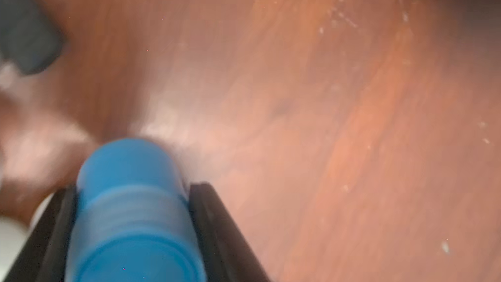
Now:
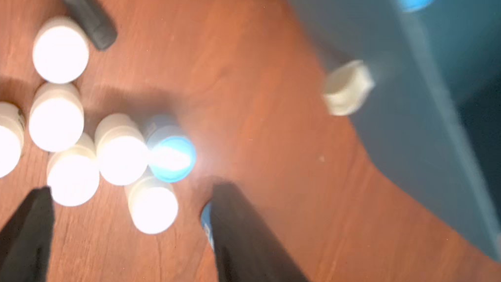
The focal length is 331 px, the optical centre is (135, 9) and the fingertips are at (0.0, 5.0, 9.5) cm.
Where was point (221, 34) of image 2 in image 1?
[280, 36]
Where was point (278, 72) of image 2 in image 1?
[385, 104]
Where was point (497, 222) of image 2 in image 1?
out of view
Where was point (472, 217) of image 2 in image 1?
out of view
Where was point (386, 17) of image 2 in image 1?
out of view
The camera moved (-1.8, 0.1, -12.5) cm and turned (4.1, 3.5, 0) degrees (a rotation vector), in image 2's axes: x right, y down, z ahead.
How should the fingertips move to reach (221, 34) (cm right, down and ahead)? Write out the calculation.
Match in image 1: (280, 36)
Lens distortion: small
Without the rotation = (280, 36) rotated by (-4.1, -3.5, 0) degrees = (258, 59)
Shift in x = 258 - 221 = 37 px
Pixels from centre = 258 - 135 = 123 px
Depth = (focal length * move right - pixels from centre * move ahead) / shift = (331 * (-1.8) - 123 * (-12.5)) / 37 = (-595.8 - (-1537.5)) / 37 = 941.7 / 37 = 25.5 cm
Right of the camera = (x - centre x) * depth / focal length = (221 - 135) * 25.5 / 331 = 6.6 cm
Down from the camera = (y - centre y) * depth / focal length = (34 - 9) * 25.5 / 331 = 1.9 cm
From the fingertips = (right, down, depth) - fingertips = (6.6, 1.9, 25.5) - (0.0, 5.0, 9.5) = (6.6, -3.1, 16.0) cm
Would closing now pinch that exact spot? no
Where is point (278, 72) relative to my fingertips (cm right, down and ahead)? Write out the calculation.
Match in image 1: (385, 104)
Lens distortion: small
Without the rotation = (385, 104) rotated by (-4.1, -3.5, 0) degrees = (360, 125)
Shift in x = 360 - 278 = 82 px
Pixels from centre = 360 - 135 = 225 px
Depth = (focal length * move right - pixels from centre * move ahead) / shift = (331 * (-1.8) - 225 * (-12.5)) / 82 = (-595.8 - (-2812.5)) / 82 = 2216.7 / 82 = 27.0 cm
Right of the camera ~ 11.7 cm
Down from the camera ~ 4.8 cm
From the fingertips = (right, down, depth) - fingertips = (11.7, 4.8, 27.0) - (0.0, 5.0, 9.5) = (11.7, -0.2, 17.5) cm
Would closing now pinch that exact spot? no
